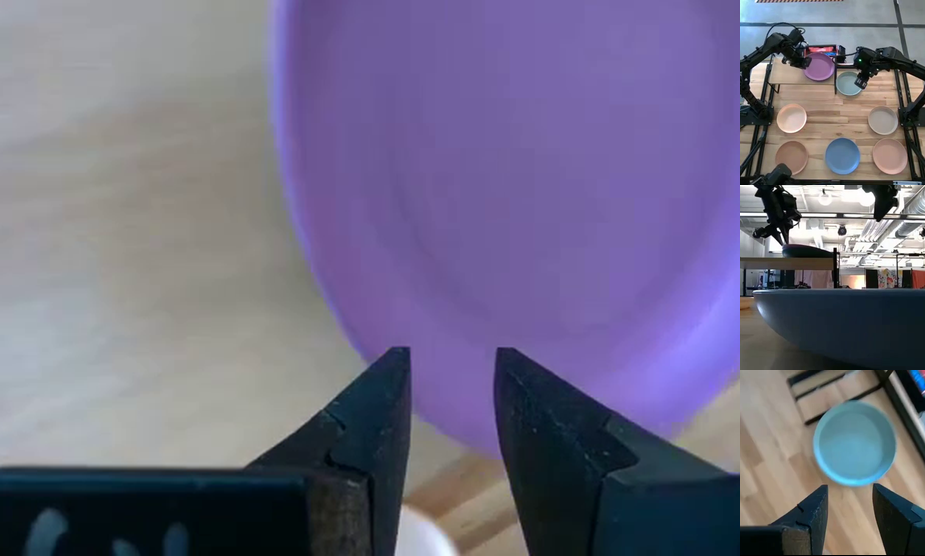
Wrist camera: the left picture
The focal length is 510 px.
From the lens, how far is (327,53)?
0.12m

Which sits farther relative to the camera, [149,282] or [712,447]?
[712,447]

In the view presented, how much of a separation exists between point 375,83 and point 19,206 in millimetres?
97

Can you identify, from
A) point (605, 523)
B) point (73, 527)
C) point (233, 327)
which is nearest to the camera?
point (73, 527)

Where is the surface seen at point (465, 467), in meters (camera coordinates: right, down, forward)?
(0.072, 0.141, 0.367)

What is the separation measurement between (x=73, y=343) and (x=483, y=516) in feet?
1.10

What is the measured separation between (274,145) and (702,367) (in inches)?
6.41

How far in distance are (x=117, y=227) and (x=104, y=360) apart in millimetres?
38

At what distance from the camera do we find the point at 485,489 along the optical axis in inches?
14.81

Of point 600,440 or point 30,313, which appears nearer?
point 600,440

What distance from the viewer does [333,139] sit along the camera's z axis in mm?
130

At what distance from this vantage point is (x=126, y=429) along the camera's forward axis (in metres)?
0.15

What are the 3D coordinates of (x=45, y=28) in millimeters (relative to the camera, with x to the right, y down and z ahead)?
(-78, -60, 129)

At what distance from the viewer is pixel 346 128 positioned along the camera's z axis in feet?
0.44

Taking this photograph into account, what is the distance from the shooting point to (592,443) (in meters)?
0.06

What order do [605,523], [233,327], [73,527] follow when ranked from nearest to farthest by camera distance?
1. [73,527]
2. [605,523]
3. [233,327]

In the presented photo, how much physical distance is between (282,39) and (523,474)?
101 millimetres

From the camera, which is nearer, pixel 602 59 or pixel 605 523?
pixel 605 523

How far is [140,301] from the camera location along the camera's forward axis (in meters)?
0.15

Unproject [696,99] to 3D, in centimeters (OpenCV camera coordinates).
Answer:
(11.5, -6.2, 16.7)

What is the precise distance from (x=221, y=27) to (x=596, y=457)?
0.443 feet

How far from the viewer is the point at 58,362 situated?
14.4cm

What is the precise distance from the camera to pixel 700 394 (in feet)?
0.55
